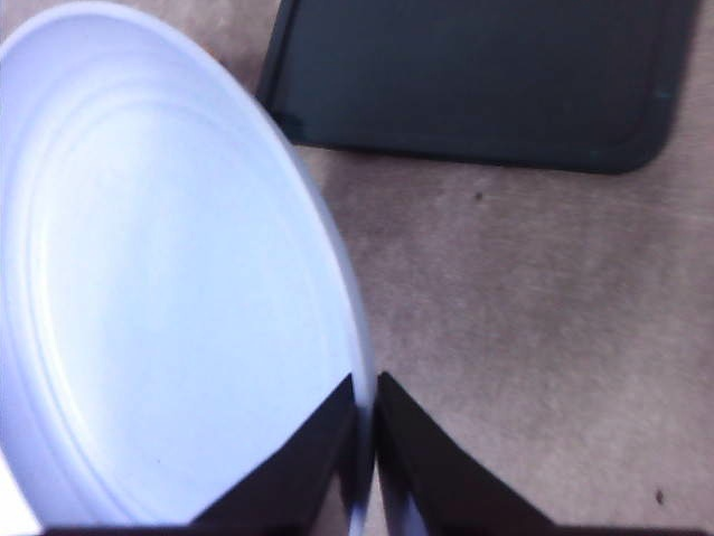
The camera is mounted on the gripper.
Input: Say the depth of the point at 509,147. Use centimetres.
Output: ~27 centimetres
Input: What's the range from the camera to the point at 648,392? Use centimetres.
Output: ~23 centimetres
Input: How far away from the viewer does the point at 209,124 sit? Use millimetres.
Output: ~138 millimetres
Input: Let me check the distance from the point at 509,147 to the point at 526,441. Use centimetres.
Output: ~15 centimetres
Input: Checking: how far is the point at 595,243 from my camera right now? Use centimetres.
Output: ~25 centimetres
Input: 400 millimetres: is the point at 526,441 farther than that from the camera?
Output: no
